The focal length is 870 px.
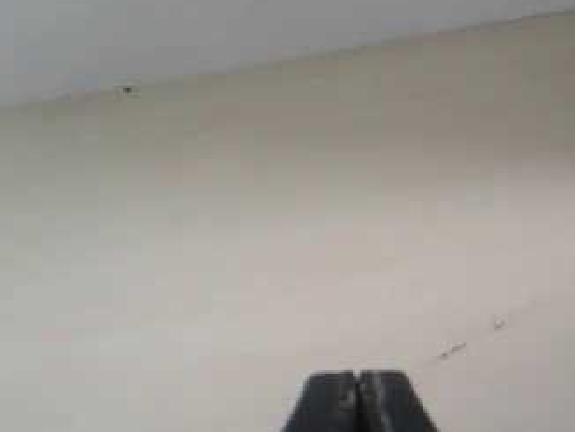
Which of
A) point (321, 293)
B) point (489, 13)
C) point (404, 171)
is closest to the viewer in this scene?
point (321, 293)

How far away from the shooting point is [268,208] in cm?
49.9

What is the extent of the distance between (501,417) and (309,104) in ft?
1.043

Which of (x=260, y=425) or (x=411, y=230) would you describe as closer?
(x=260, y=425)

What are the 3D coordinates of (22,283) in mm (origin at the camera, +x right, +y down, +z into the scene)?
(-145, 37, 490)

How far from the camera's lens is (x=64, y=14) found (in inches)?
26.45

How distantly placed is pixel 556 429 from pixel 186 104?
1.322ft

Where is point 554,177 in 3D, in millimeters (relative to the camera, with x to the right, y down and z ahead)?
(145, -21, 463)

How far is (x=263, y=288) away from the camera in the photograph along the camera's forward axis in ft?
1.433

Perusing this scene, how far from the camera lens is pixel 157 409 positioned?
382 mm

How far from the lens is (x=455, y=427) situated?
13.13 inches

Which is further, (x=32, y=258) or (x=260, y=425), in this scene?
(x=32, y=258)

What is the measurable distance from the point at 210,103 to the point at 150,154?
74 mm

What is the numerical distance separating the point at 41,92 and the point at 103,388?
0.373m

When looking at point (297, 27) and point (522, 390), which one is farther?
point (297, 27)

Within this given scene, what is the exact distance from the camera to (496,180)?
1.548ft

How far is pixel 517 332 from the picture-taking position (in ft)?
1.214

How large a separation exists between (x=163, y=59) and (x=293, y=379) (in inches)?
14.91

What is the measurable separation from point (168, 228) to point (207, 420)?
161mm

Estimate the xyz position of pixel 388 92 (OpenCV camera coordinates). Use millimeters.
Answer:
(70, -85, 591)

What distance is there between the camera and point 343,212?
47.9 cm

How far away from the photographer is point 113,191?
55.7 cm

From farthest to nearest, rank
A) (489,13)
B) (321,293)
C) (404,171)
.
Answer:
(489,13) > (404,171) > (321,293)
